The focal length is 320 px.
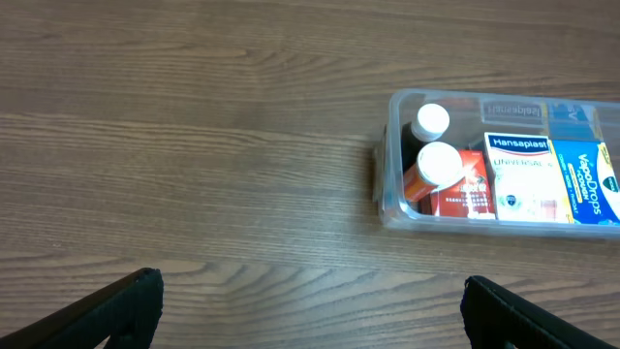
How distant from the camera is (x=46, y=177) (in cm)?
35.4

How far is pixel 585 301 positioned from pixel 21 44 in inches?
29.98

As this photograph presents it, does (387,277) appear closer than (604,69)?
Yes

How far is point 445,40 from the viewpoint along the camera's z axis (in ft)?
1.519

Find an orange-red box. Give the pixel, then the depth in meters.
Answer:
[465,194], 0.340 meters

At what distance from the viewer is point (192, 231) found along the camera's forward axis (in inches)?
13.65

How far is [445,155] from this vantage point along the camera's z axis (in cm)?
24.1

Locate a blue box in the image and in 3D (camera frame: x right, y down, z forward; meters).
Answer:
(586,179), at (0.321, 0.005, 0.363)

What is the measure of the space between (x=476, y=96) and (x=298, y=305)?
27.8 centimetres

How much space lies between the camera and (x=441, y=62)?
0.449m

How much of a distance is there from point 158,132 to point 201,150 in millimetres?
60

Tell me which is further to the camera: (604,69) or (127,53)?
(604,69)

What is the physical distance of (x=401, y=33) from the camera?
0.461 m

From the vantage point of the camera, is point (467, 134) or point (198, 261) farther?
point (467, 134)

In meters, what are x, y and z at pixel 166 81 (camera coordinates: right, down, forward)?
(-0.189, -0.121, 0.406)

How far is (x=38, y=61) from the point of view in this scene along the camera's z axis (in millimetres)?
403

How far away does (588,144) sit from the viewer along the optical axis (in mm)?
381

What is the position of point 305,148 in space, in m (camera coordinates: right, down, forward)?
(-0.007, -0.033, 0.389)

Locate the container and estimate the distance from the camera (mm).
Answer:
(386, 184), 313 mm

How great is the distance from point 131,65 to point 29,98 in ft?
0.409

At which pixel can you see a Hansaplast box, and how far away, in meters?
(520,174), 0.345 meters
